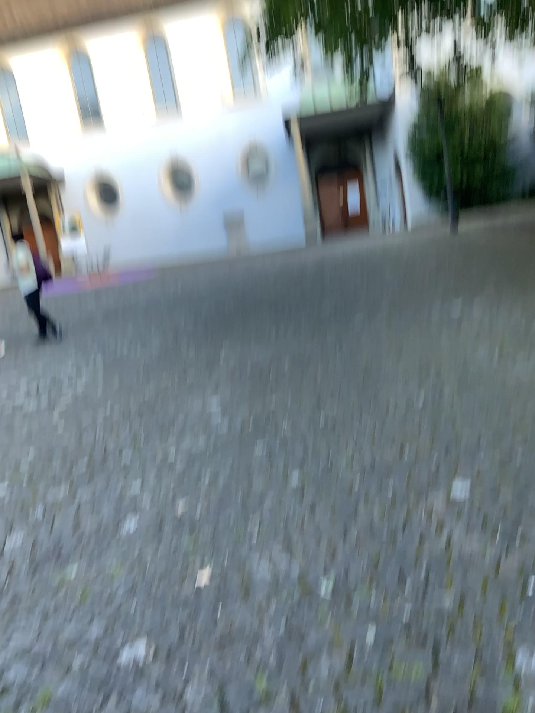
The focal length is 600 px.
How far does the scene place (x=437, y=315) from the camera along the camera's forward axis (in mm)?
4586

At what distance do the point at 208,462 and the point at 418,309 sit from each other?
2.62m

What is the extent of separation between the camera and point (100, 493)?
283 centimetres

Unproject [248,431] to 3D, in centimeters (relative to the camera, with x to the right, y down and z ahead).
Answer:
(-10, 44, 317)

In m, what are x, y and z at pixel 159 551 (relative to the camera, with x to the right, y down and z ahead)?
(-0.40, 0.76, 2.24)

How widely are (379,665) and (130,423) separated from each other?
7.97 feet

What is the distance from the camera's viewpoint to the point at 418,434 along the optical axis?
2740 millimetres

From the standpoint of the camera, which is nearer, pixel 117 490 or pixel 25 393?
pixel 117 490

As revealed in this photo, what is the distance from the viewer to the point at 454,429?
8.90 ft

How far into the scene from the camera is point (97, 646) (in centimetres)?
180

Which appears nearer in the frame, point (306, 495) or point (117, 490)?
point (306, 495)

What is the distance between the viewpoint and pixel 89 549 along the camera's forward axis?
2375mm

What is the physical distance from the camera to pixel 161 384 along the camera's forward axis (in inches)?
167

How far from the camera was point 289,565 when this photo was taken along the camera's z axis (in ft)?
6.52

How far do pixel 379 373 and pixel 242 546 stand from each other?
176cm

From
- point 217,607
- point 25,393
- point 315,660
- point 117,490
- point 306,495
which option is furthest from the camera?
point 25,393

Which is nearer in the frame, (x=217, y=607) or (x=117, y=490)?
(x=217, y=607)

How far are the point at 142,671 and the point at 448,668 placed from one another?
32.3 inches

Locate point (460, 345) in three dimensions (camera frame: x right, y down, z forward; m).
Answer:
(1.23, -0.02, 3.80)

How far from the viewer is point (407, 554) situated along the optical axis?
1.91 metres

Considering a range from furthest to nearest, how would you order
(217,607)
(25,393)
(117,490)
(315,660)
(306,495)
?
(25,393) > (117,490) > (306,495) > (217,607) > (315,660)

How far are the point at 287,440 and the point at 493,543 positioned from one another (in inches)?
49.8

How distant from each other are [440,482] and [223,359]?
251 cm
